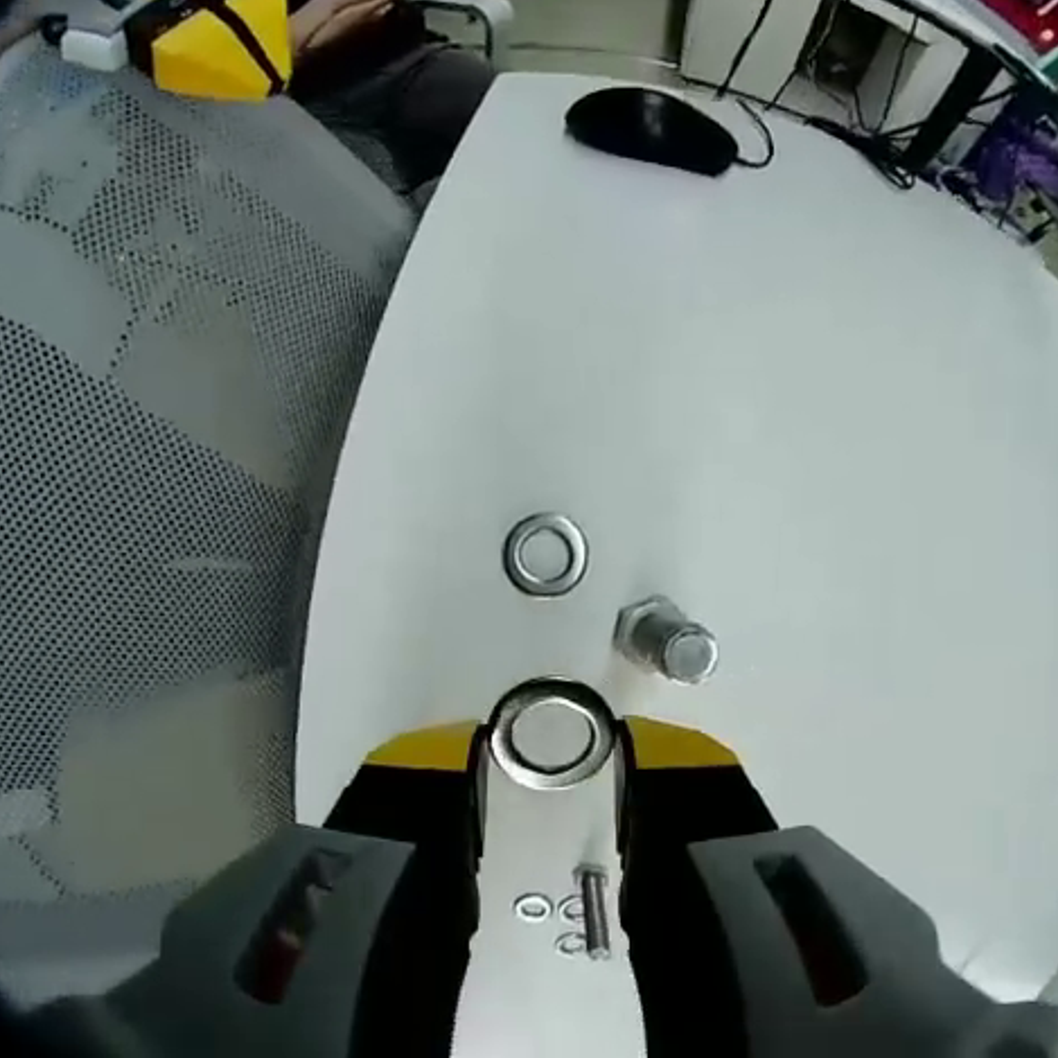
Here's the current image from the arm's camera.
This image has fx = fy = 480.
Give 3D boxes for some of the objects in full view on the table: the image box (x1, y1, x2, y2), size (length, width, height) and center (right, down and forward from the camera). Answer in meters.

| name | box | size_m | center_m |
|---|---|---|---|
| metal bolt | [614, 596, 720, 684] | [0.024, 0.023, 0.068] | [0.047, 0.039, 0.169] |

